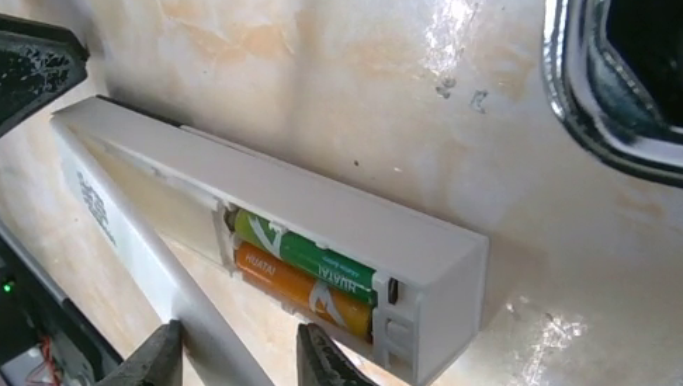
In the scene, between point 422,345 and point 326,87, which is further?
point 326,87

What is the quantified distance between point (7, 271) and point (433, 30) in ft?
1.343

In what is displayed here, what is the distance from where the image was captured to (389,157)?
136mm

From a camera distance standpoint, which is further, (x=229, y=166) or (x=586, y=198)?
(x=229, y=166)

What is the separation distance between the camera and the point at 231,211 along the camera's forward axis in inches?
5.75

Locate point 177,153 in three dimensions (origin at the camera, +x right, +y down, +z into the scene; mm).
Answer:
(-45, -11, 165)

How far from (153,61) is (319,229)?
0.090m

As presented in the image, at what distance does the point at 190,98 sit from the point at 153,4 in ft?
0.091

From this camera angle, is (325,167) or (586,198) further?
(325,167)

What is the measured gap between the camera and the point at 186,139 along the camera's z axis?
17.3 cm

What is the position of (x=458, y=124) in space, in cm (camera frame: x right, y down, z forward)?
(2.2, -1.3, 12.1)

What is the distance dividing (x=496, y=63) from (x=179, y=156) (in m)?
0.089

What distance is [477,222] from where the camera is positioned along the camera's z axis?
0.418 ft

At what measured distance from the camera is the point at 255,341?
219 millimetres

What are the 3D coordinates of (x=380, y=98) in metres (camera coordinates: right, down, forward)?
(0.007, -0.019, 0.131)

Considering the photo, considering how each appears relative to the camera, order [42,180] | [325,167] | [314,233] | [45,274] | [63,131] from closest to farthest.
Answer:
[314,233]
[325,167]
[63,131]
[42,180]
[45,274]

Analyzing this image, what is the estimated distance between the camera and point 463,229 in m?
0.128

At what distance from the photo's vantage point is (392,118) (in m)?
0.131

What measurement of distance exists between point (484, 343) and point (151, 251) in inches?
3.24

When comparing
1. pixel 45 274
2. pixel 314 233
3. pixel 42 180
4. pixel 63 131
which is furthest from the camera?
pixel 45 274

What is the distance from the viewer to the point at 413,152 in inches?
5.15

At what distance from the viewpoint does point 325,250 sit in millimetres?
127

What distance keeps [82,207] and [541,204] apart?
9.29 inches
